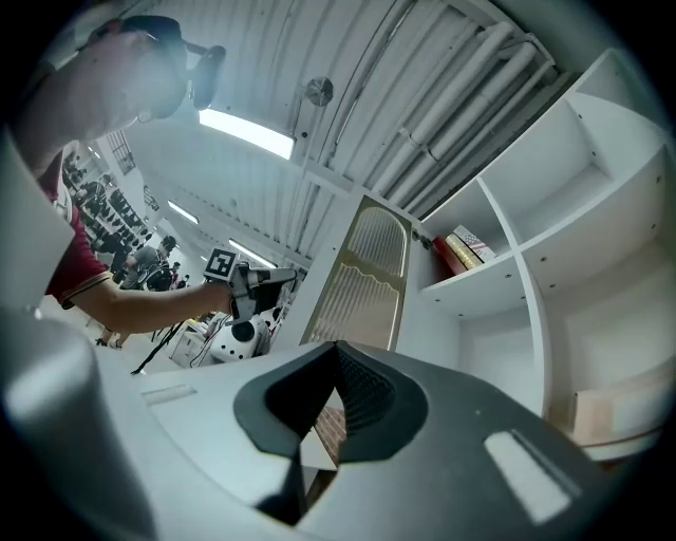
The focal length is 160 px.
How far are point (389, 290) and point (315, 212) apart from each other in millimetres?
1942

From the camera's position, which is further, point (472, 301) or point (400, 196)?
point (400, 196)

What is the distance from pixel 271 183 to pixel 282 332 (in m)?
2.18

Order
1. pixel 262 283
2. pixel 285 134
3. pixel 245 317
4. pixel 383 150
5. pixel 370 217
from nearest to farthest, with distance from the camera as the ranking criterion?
1. pixel 245 317
2. pixel 262 283
3. pixel 370 217
4. pixel 285 134
5. pixel 383 150

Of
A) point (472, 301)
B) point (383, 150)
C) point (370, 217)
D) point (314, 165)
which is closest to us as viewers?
point (472, 301)

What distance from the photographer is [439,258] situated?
551 millimetres

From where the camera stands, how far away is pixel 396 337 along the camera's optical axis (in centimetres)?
35.3

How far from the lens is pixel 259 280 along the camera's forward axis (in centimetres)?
31.3

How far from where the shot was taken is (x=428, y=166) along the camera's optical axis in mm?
862

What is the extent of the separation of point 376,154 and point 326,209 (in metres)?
0.94

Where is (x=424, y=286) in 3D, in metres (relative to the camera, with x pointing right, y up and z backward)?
(0.260, -0.063, -0.453)

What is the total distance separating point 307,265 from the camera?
3131 millimetres

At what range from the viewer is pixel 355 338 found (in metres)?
0.32

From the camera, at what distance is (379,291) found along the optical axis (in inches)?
15.50

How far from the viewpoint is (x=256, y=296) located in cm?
31.4

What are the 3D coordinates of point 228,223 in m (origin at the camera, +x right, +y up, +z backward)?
(-2.223, 0.860, -2.788)

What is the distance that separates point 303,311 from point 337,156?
1.59m

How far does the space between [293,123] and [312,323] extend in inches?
69.68

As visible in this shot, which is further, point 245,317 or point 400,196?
point 400,196

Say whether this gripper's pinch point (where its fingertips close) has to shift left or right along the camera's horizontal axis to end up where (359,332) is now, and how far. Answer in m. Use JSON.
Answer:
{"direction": "right", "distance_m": 0.052}

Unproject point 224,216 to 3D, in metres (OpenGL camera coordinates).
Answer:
(-2.351, 1.028, -2.788)

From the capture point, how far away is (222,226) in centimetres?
288.2

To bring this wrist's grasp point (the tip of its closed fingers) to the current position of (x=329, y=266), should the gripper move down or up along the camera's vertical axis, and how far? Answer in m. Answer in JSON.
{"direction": "up", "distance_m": 0.052}

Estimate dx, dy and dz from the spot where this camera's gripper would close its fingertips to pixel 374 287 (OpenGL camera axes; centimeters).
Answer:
(9.6, -0.2, -28.6)

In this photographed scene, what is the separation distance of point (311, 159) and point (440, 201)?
4.289 feet

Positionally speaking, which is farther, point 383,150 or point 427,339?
point 383,150

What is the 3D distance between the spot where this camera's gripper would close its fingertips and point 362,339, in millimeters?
252
